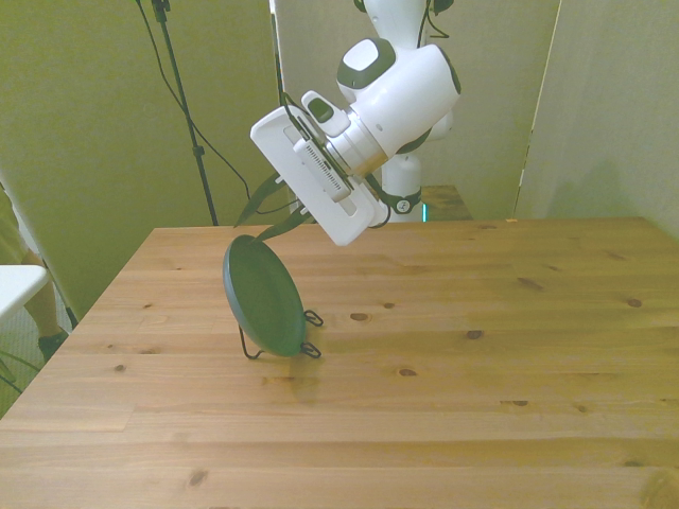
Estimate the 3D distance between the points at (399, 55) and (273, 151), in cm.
20.1
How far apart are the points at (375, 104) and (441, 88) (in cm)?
8.0
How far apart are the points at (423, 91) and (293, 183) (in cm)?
19.8
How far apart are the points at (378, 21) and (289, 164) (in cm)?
33.6
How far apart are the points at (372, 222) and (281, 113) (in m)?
0.184
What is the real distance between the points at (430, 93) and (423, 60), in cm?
4.0
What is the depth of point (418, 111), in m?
0.498
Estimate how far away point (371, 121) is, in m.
0.502
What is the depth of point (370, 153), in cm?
51.5
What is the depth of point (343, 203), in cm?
55.3
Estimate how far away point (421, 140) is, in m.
0.629
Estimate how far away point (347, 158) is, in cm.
51.4
